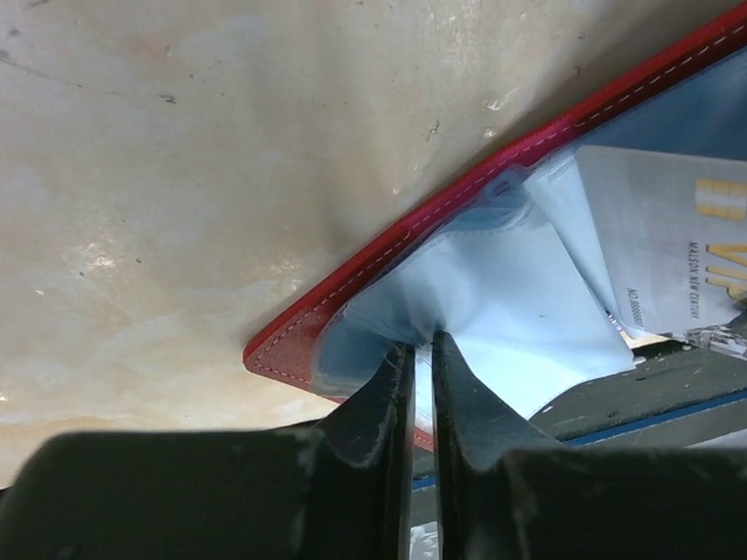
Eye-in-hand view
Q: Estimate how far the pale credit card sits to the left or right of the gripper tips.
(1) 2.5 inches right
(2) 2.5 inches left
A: (1) 2.5 inches right
